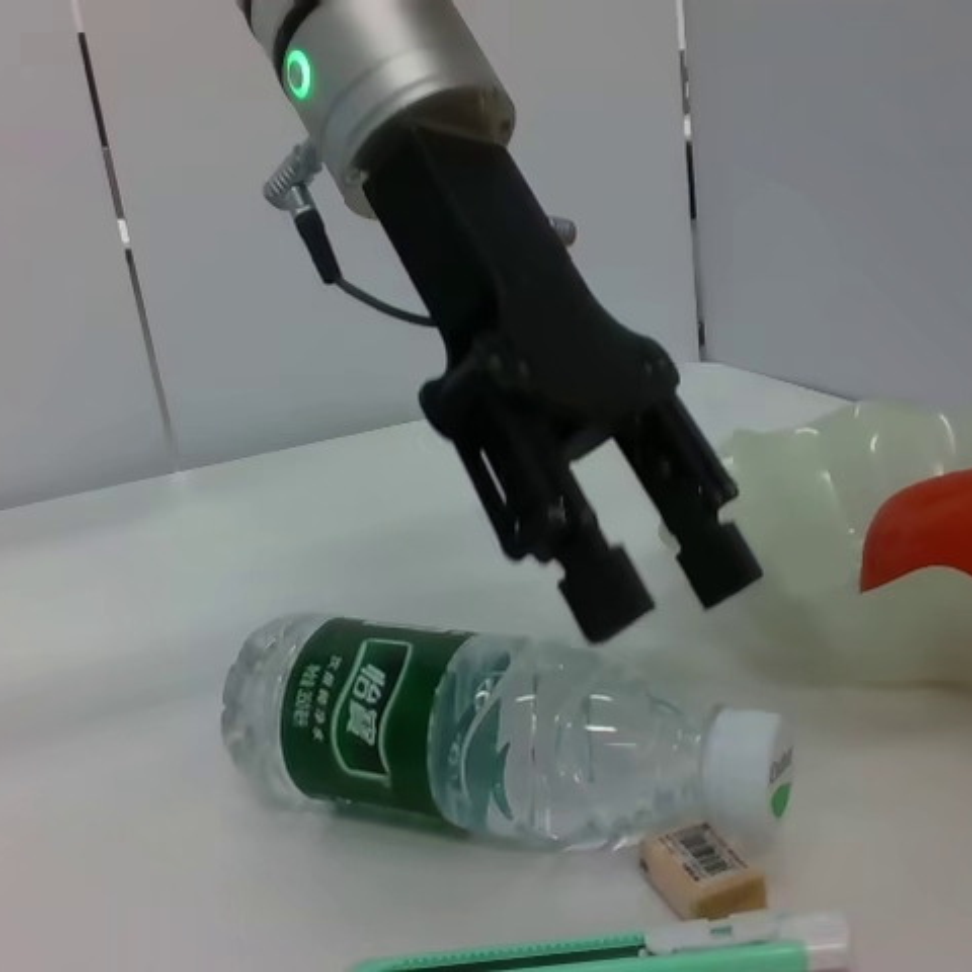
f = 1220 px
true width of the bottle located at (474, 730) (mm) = 61
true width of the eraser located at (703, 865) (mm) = 29
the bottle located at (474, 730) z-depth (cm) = 35.6
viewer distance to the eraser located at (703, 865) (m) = 0.334
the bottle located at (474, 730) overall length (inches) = 7.0
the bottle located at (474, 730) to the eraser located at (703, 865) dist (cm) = 7.3
